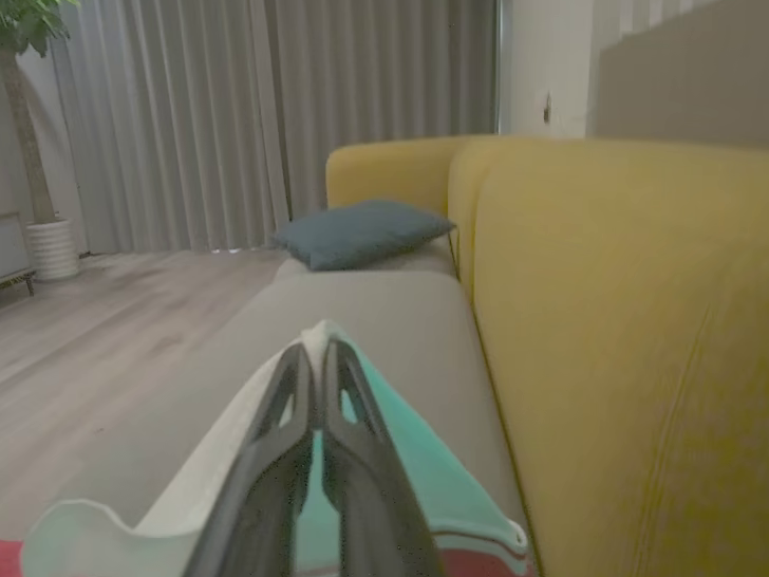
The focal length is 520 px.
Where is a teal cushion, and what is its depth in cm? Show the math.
Location: (338, 240)
Opposite edges: (289, 252), (436, 215)
Span in the image = √((436 - 289)² + (252 - 215)²) = 152 px
True span ≈ 46.8 cm
Distance = focal length × true span / span in the image = 520 × 46.8 / 152 = 160.1 cm
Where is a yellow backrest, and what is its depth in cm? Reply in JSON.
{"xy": [732, 295], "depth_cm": 29.7}
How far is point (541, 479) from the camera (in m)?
0.543
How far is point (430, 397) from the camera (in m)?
0.734
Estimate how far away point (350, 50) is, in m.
3.333
